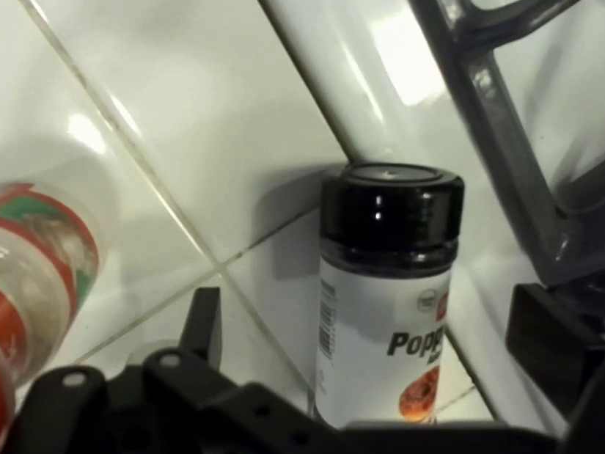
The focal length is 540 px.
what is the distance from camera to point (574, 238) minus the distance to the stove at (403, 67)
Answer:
by 3.1 centimeters
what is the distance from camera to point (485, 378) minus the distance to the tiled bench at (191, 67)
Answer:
by 6.7 centimeters
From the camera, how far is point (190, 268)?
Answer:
About 18.7 centimeters.
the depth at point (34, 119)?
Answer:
Somewhere near 16.2 centimeters.
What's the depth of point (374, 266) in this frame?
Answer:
Point (374, 266) sits about 15.8 centimeters away.
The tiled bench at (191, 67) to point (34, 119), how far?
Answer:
About 5.1 centimeters.
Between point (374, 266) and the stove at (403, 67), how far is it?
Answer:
Roughly 7.5 centimeters in a straight line.
